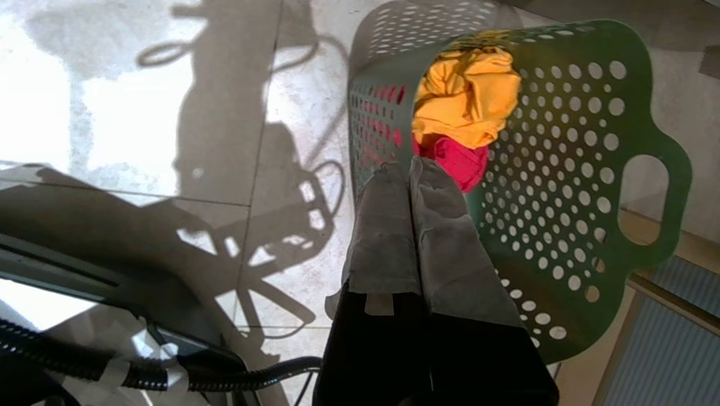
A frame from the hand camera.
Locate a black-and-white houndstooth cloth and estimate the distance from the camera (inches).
This photo doesn't show any black-and-white houndstooth cloth.
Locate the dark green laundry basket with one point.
(x=563, y=170)
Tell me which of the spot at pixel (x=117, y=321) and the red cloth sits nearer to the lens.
the spot at pixel (x=117, y=321)
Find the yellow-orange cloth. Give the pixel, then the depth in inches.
(x=468, y=95), 24 in
